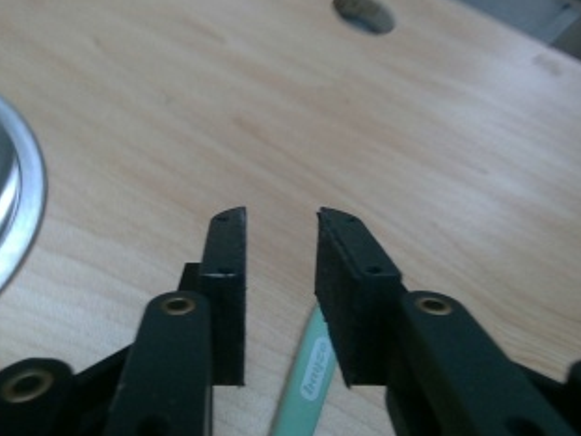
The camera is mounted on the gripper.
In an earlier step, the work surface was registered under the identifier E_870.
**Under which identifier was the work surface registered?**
E_870

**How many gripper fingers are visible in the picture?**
There are two gripper fingers visible.

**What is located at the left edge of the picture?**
A round, shiny metallic object

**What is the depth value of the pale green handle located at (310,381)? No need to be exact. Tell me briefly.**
Looks like 0.15 m.

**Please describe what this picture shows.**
The picture shows a black two-fingered gripper over a light wooden surface, with a pale green object bearing a label beneath it and part of a round metallic object at the left.

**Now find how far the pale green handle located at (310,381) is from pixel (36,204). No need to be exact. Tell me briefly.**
About 0.13 m.

